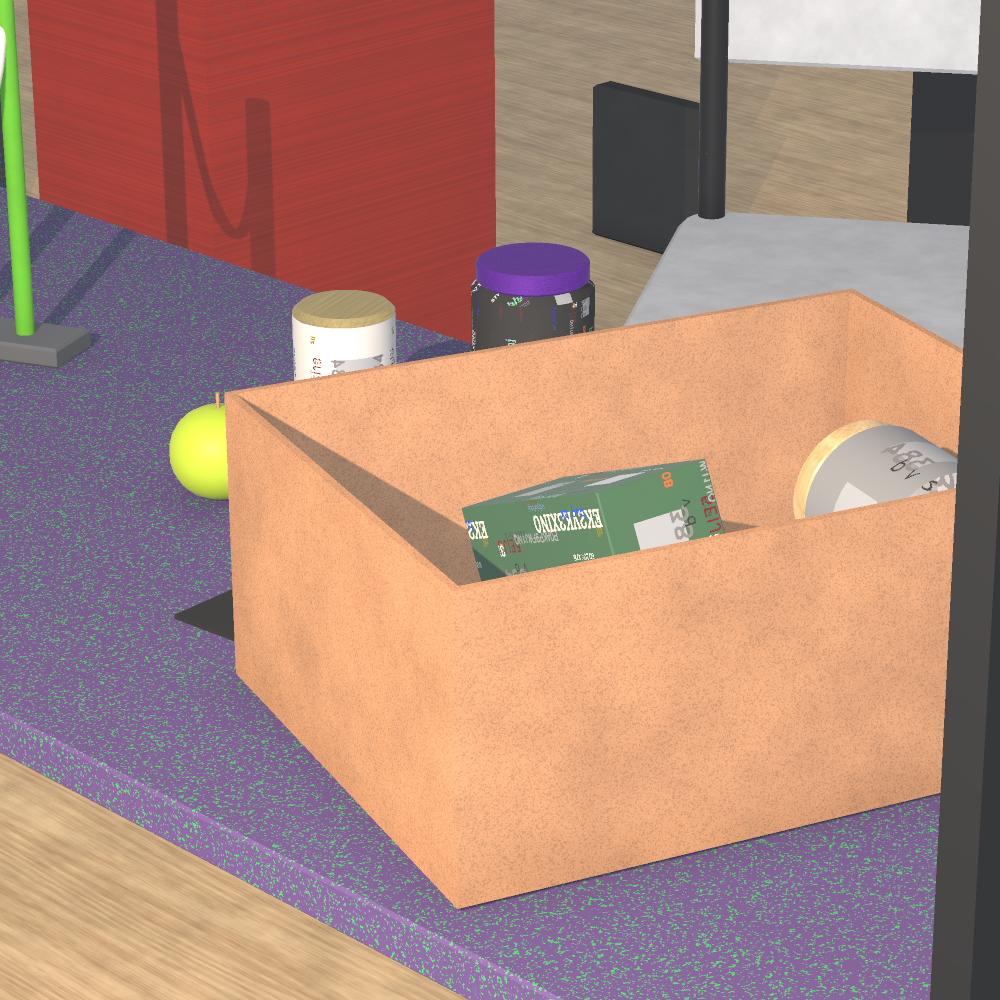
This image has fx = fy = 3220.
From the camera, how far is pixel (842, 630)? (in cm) 162
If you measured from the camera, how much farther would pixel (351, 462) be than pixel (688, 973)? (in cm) 28
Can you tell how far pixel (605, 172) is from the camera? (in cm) 471
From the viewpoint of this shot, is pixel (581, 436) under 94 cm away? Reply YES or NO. NO.
